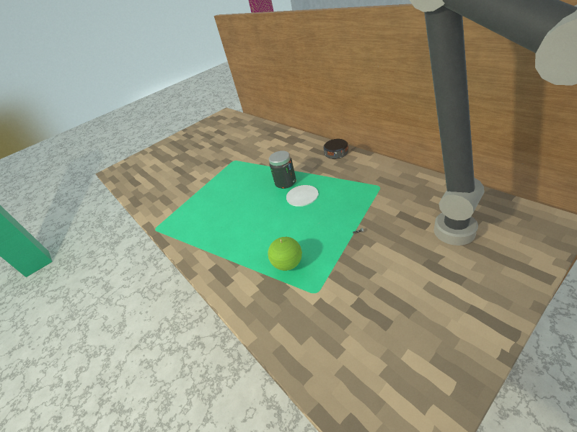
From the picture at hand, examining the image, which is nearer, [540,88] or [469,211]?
[469,211]

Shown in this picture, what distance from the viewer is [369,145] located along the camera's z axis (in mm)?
1178

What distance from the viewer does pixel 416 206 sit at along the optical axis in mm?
820

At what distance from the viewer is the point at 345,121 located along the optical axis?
1.20 metres

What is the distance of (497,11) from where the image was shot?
38.4 centimetres

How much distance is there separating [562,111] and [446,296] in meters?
0.50

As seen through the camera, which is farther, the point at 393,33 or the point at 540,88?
the point at 393,33

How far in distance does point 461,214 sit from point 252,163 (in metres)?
0.74

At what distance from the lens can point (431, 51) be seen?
1.668ft

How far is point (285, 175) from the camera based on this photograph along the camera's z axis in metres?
0.96

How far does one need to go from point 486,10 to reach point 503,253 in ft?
1.58

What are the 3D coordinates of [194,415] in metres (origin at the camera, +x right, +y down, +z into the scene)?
(-0.368, 0.779, 1.213)

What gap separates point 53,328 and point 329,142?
176.0 centimetres

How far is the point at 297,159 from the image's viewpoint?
1.11 m

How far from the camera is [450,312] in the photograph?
59.1cm

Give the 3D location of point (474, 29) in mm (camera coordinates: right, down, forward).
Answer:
(436, -438, 726)

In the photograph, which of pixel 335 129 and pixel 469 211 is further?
pixel 335 129

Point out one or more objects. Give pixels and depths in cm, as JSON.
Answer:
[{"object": "coaster", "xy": [302, 195], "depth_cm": 94.4}, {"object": "jar", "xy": [282, 169], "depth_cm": 94.1}, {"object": "can", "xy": [335, 148], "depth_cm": 105.0}]
